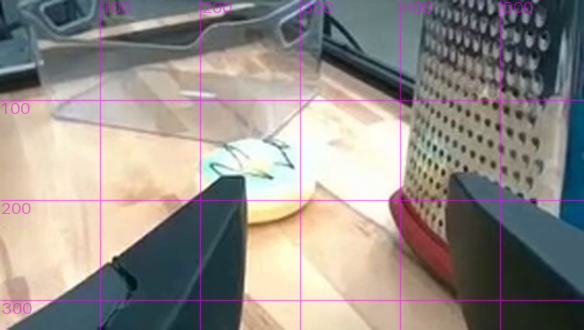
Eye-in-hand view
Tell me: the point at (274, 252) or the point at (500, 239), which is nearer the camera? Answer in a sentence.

That's the point at (500, 239).

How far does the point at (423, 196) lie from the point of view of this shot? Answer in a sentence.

The camera is 379 mm from the point at (423, 196).

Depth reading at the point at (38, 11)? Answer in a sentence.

The depth is 601 mm.

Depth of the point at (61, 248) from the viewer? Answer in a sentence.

It's 437 mm away.

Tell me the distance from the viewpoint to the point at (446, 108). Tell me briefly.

Somewhere near 345 mm.

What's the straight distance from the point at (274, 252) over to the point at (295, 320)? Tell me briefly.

About 64 mm.

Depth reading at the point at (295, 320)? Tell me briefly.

362 mm from the camera.

